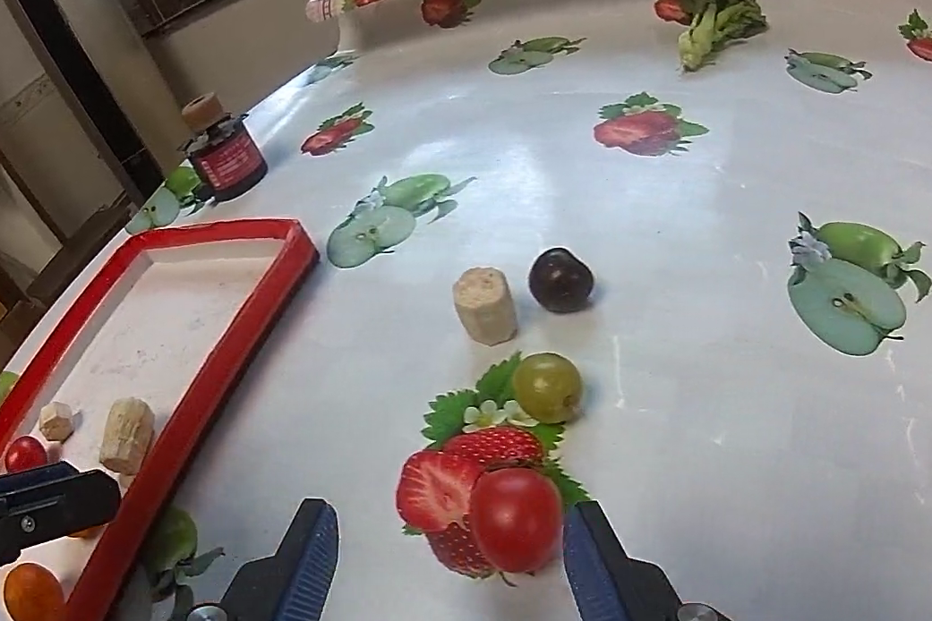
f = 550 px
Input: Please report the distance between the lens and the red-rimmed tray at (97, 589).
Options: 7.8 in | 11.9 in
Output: 7.8 in
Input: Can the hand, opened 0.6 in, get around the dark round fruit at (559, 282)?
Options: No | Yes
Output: No
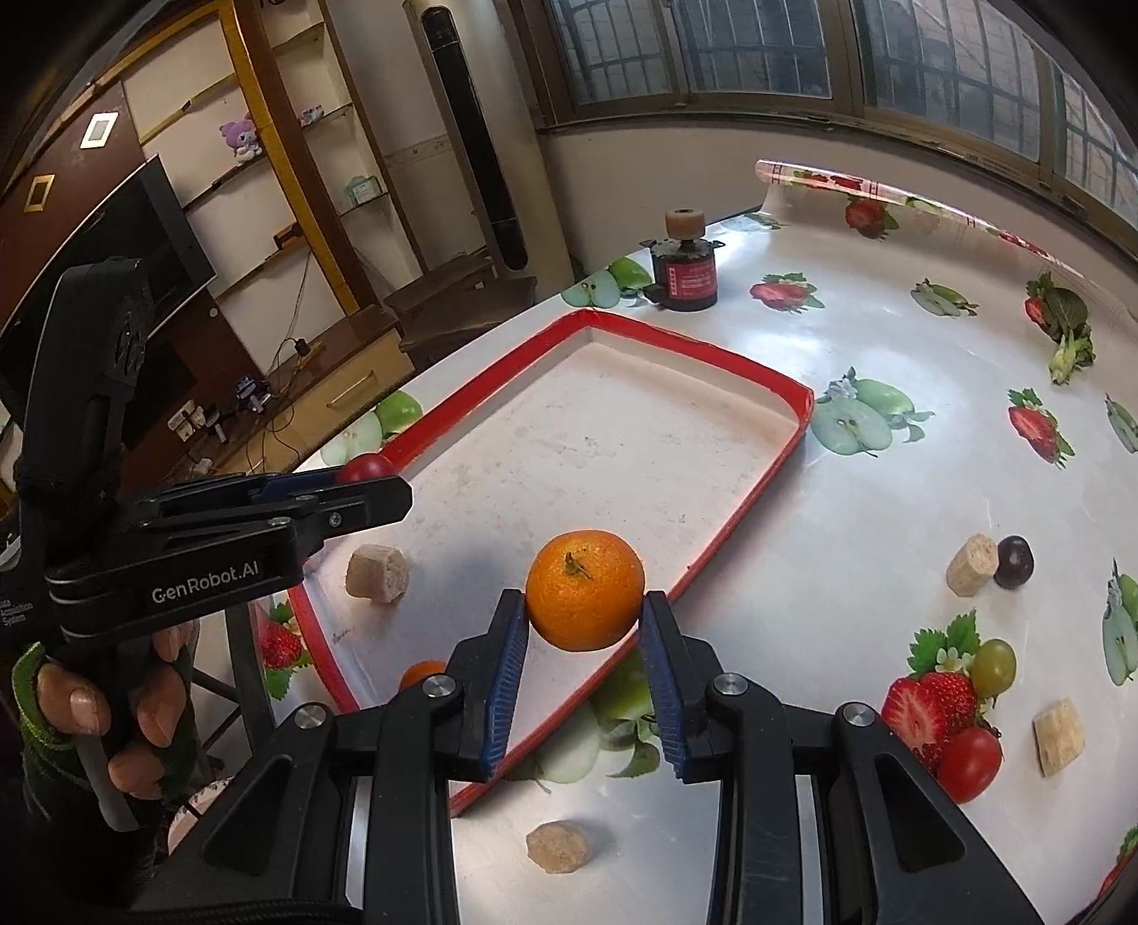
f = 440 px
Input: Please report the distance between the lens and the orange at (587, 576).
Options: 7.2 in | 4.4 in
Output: 4.4 in
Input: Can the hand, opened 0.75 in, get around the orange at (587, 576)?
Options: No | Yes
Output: No
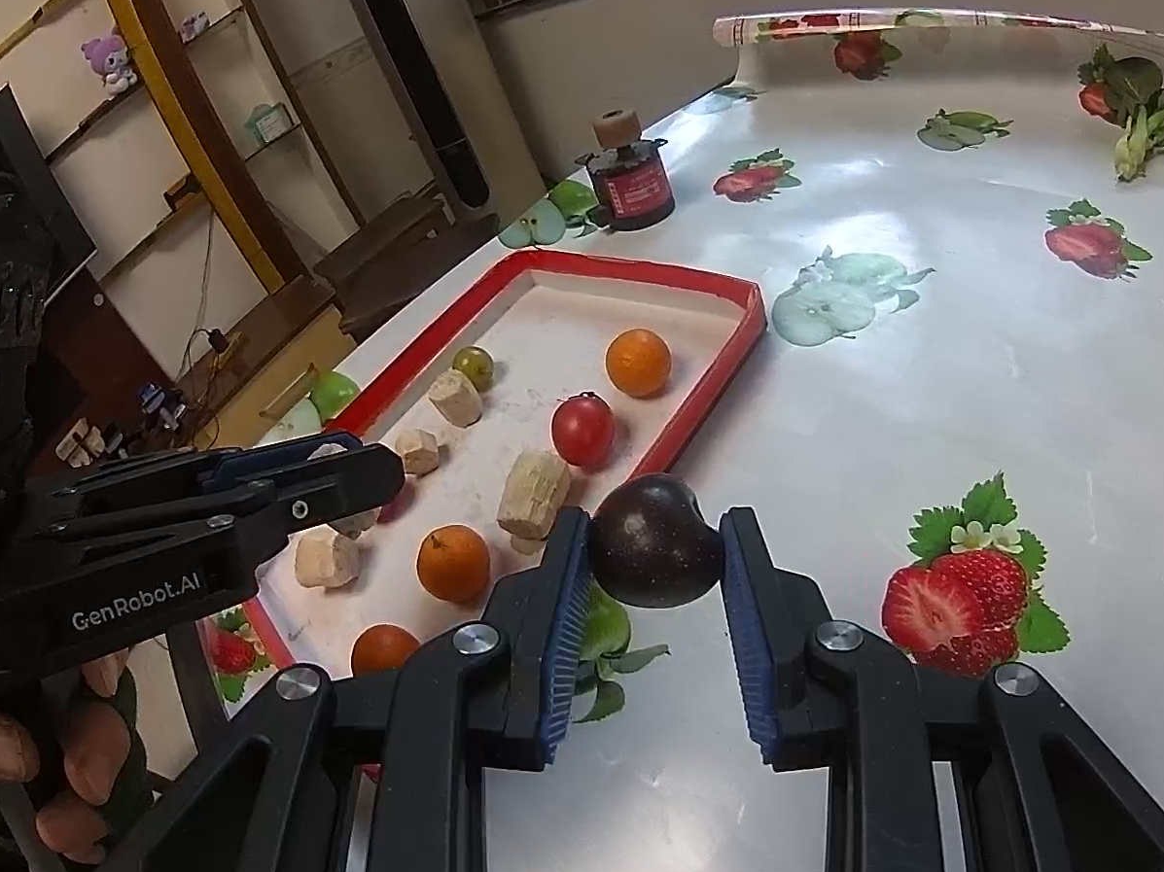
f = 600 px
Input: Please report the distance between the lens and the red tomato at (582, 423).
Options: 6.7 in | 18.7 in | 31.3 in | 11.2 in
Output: 11.2 in
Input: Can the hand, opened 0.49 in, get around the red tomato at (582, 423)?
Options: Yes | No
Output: No
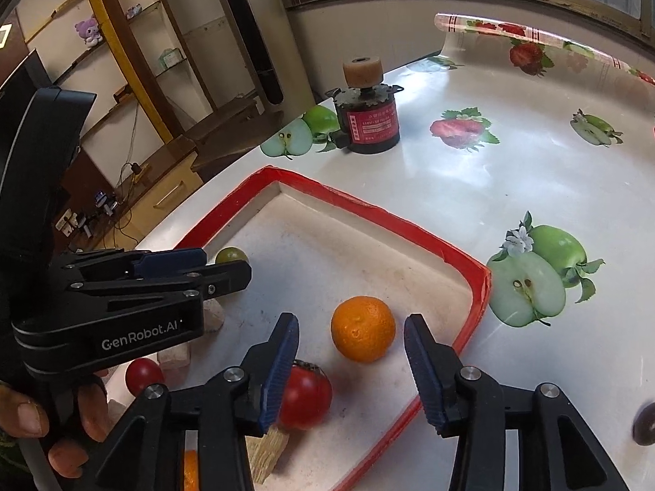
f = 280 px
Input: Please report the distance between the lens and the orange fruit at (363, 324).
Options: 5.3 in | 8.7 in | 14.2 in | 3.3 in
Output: 5.3 in
